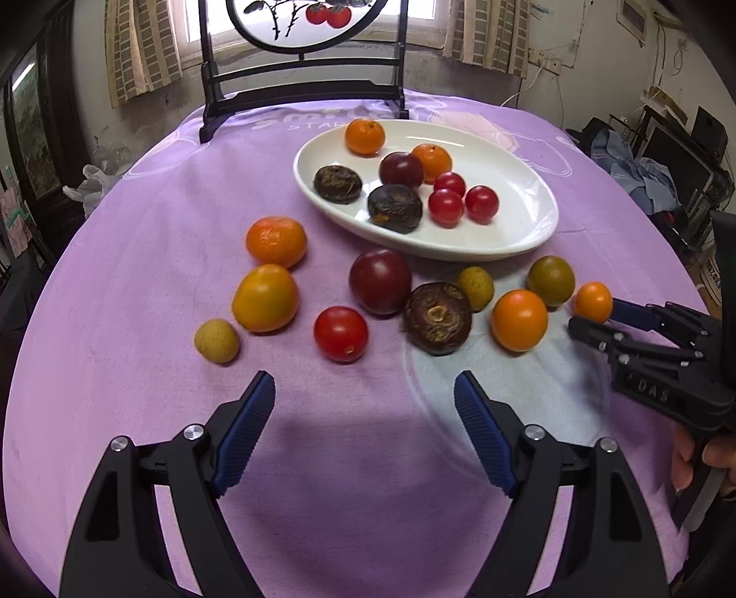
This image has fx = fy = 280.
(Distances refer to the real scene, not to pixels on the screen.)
- direct distance the spot at column 215, row 152–the spot at column 393, row 206: 28.7 cm
- depth at the spot at column 215, row 152: 31.0 cm
- estimated depth of the spot at column 190, row 202: 24.4 cm
- the spot at column 284, row 459 observed depth: 12.3 cm
- the spot at column 242, row 510 distance to camera: 10.4 cm
